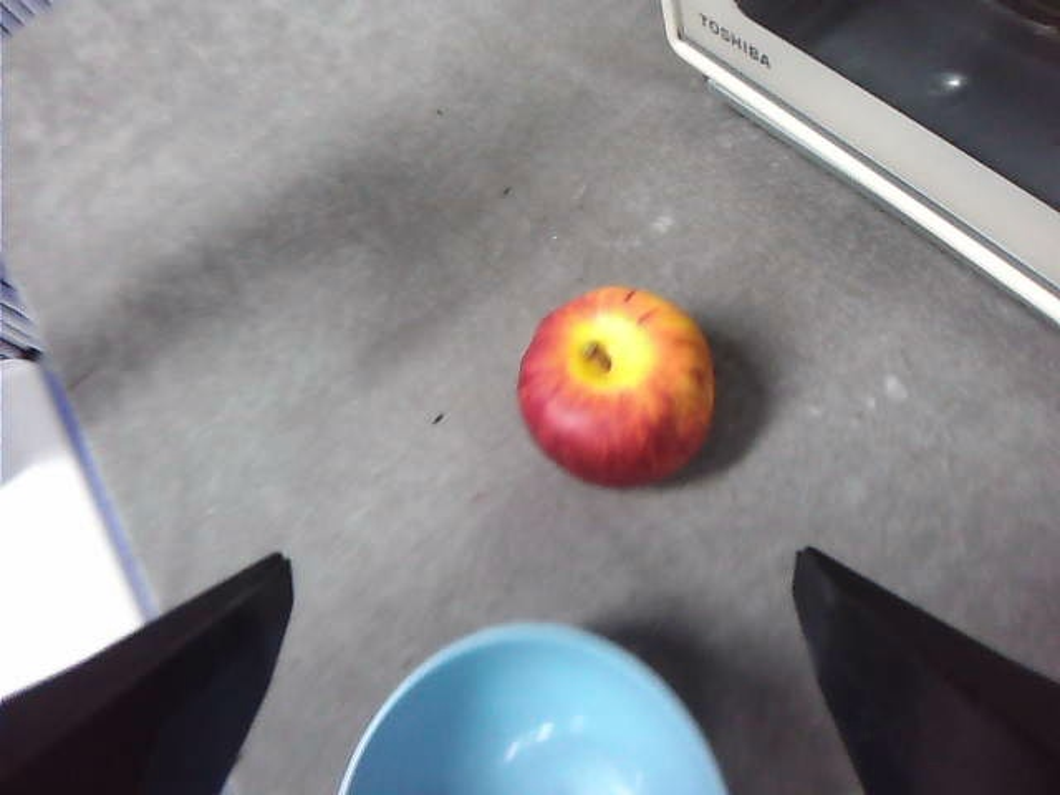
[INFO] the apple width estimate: 3 inches.
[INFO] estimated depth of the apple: 10 inches.
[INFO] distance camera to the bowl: 10 inches.
